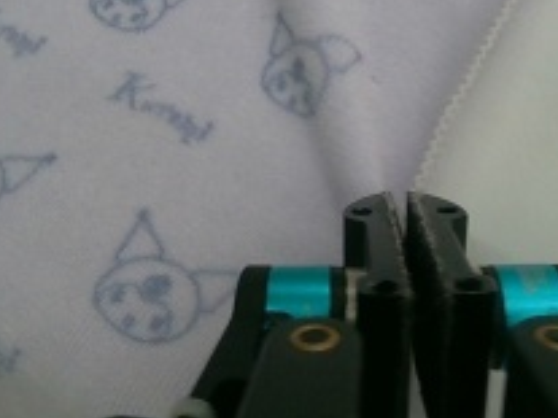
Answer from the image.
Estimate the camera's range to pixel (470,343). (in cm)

Pixel (470,343) lies at roughly 7.4 centimeters from the camera.

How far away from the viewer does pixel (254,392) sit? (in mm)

From the lens, pixel (254,392) is about 61 millimeters away.

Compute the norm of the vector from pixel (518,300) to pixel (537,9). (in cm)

In the real scene, pixel (518,300) and pixel (537,9) are separated by 9.1 centimeters, point to point.

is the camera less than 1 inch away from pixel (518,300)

No

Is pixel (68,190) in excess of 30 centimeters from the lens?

No

